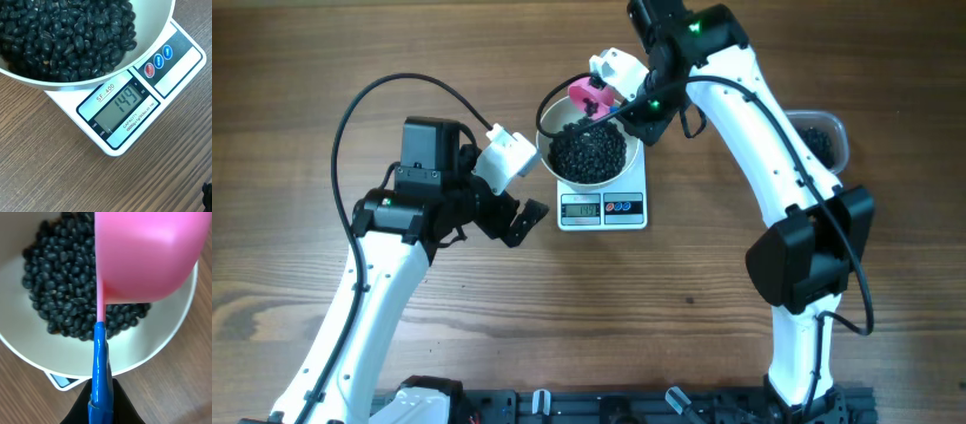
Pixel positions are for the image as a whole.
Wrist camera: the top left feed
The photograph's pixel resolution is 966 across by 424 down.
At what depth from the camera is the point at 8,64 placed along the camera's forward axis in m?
0.218

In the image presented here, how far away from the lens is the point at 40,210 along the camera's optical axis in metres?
0.244

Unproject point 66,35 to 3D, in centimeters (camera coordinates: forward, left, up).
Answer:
(21.5, 3.3, 5.9)

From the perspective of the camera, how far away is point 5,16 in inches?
8.97

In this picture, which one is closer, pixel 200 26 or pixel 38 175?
pixel 38 175

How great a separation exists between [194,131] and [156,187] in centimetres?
7.2

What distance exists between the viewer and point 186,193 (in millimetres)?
268

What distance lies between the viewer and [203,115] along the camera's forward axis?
0.290 m

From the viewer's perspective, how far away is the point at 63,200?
0.817ft

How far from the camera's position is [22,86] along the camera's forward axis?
0.268 metres

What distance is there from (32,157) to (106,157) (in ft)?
0.241

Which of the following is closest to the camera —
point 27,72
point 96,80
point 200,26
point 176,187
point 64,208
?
point 96,80

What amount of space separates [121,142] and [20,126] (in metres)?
0.102

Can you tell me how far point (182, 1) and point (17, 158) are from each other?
0.260m

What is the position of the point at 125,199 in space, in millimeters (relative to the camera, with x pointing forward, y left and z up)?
(258, -18, -91)

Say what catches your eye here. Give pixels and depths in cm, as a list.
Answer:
- scale (182, 69): 27.9 cm

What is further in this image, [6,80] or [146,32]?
[6,80]

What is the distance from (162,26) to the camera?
19.5cm
